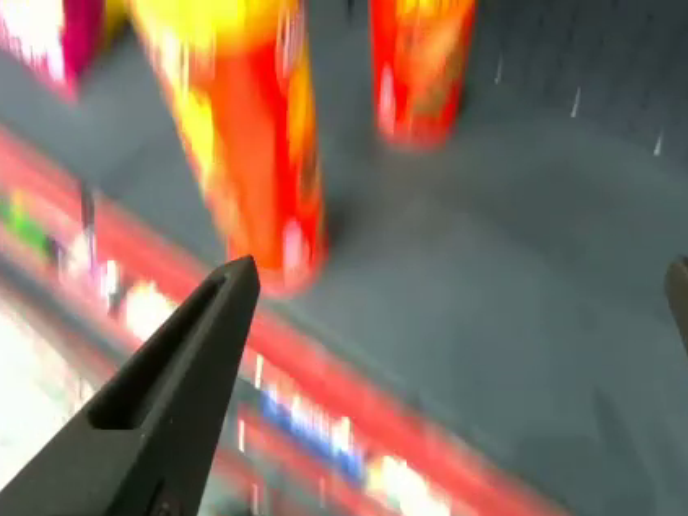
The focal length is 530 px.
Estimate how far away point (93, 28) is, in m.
0.440
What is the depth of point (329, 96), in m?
0.446
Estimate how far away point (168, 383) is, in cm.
8.5
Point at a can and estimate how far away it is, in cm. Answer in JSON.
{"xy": [422, 26], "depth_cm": 34.1}
